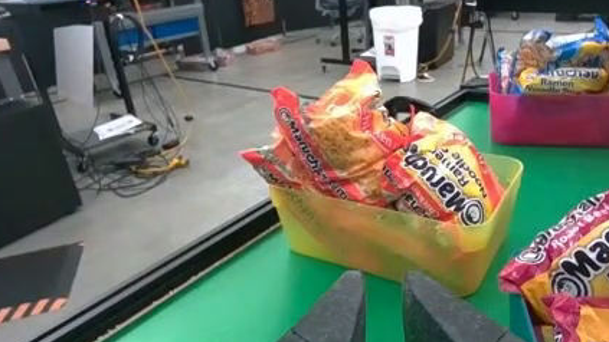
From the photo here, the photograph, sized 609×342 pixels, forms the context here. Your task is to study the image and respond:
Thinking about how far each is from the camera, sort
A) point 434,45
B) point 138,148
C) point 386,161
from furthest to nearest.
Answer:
point 434,45
point 138,148
point 386,161

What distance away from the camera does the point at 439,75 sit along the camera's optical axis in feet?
13.676

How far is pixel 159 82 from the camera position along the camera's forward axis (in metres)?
5.008

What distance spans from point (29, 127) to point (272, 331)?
2335 millimetres

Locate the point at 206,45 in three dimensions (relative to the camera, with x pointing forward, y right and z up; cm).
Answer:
(544.2, -107.9, 139.7)

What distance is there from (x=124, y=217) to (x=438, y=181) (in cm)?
233.1

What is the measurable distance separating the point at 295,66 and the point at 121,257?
343.8cm

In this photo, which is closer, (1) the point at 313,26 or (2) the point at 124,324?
(2) the point at 124,324

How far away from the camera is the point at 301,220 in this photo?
38.5 cm

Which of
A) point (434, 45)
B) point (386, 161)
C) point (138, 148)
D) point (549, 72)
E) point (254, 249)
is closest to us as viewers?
point (386, 161)

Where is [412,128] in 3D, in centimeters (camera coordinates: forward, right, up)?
(36.8, 8.6, 3.3)

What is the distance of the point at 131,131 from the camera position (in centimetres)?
321.8

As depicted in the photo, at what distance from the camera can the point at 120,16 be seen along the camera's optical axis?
10.353 ft

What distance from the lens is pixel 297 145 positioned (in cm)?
35.8

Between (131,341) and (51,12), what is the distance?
123.48 inches

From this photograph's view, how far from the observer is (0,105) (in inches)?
91.08

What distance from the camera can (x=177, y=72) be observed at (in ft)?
17.697

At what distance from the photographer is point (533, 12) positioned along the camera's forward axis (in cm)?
105.1

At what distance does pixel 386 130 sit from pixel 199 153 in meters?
2.867

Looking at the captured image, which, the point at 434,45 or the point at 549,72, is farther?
the point at 434,45

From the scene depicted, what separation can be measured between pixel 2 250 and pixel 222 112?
78.61 inches

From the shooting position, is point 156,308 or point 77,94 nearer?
point 156,308

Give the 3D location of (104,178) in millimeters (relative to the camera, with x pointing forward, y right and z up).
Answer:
(2896, -1194, -54)
